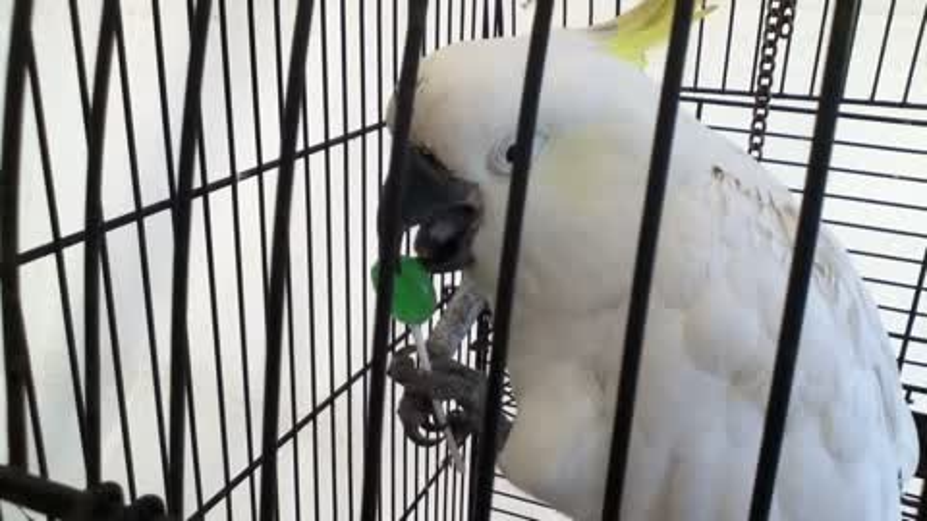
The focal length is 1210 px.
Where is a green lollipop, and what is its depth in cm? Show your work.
Position in the image: (414, 315)
Edge pixels: (400, 259), (460, 471)
Span in pixels = sqrt((460 - 400)^2 + (471 - 259)^2) = 220 px
Actual span ≈ 9.0 cm
Depth = focal length * actual span / span in pixels = 1210 * 9.0 / 220 = 49.5 cm
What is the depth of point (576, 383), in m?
0.464
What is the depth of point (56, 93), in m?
0.482
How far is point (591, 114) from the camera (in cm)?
44.5
